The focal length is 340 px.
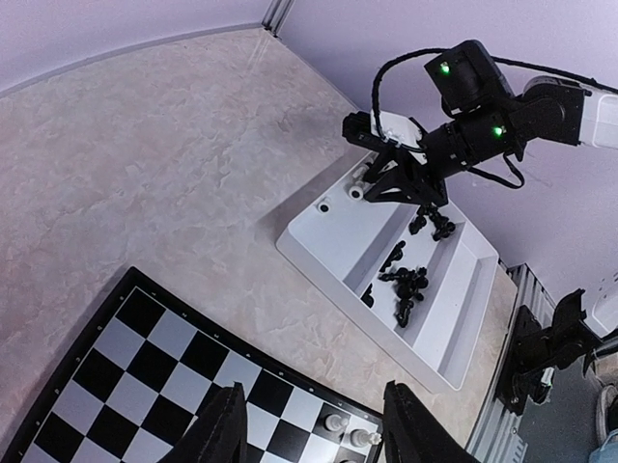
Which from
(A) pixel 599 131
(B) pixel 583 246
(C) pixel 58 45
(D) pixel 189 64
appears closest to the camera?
(A) pixel 599 131

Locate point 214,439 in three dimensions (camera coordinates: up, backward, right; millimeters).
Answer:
(-47, -66, -22)

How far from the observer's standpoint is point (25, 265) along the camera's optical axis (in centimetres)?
22.8

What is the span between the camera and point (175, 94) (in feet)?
1.322

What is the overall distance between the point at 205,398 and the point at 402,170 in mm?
300

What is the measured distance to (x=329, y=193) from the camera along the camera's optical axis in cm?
43.0

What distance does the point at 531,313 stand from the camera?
516mm

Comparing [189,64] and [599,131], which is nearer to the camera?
[599,131]

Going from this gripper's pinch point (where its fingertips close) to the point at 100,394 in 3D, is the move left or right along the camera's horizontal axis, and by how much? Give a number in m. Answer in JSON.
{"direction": "left", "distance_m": 0.158}

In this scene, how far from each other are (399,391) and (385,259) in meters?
0.306

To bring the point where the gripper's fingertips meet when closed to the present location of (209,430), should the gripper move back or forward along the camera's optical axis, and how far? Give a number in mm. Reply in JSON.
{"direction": "back", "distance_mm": 26}

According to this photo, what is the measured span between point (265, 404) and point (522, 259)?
594 millimetres

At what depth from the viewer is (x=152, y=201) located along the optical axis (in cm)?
31.9

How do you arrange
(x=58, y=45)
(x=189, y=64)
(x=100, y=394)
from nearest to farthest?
1. (x=100, y=394)
2. (x=58, y=45)
3. (x=189, y=64)

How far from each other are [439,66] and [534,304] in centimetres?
49.6

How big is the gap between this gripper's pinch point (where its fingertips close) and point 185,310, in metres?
0.204

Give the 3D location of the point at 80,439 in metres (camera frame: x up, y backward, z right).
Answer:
(-0.151, -0.177, -0.168)

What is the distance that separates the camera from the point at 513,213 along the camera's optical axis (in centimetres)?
57.4

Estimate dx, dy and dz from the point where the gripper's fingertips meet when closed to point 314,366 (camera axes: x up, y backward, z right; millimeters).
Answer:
(-78, -217, 3)

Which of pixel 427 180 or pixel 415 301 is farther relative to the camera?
pixel 415 301

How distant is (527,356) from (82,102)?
70.5cm

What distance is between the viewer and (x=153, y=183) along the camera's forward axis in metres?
0.329

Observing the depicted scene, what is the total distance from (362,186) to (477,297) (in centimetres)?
23.0

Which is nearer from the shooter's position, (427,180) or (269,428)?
(269,428)

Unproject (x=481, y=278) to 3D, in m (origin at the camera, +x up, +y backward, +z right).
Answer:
(-0.071, -0.475, 0.261)

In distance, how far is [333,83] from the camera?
65.4cm

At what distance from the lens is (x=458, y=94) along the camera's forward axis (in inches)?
12.24
